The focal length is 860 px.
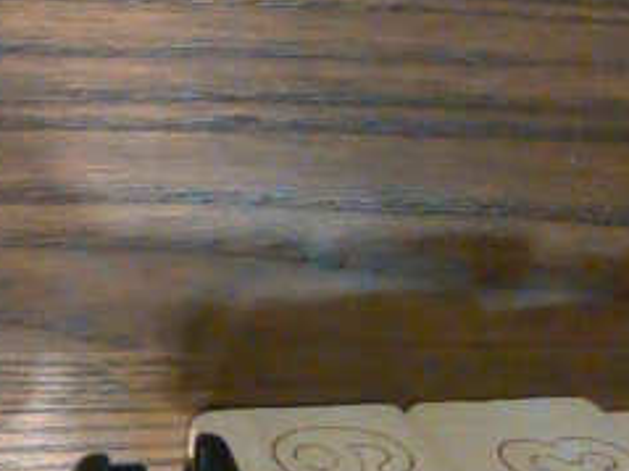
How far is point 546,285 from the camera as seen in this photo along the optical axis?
127 mm

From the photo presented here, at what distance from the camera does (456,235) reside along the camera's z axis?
119mm

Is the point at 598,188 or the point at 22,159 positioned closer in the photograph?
the point at 22,159

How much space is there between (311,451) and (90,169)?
46mm

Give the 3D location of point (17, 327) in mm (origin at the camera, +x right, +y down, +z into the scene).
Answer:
(-36, 11, 100)

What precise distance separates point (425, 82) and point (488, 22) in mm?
10

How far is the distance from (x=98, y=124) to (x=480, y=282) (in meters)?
0.057

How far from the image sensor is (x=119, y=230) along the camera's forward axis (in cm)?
10.1

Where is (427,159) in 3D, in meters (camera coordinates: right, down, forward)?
(0.014, -0.010, 0.113)

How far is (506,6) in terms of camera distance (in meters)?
0.109

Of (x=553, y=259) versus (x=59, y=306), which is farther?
(x=553, y=259)

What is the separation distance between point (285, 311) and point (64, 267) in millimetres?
30

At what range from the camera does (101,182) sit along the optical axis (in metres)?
0.097

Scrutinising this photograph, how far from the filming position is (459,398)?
0.129m

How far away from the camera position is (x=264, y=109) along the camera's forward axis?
10.2cm

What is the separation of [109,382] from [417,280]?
0.043 metres

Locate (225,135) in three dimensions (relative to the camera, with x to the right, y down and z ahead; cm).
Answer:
(-1.1, -1.2, 10.1)

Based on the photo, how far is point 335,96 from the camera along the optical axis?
0.105 metres

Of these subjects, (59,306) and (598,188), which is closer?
(59,306)

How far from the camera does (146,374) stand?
0.358ft
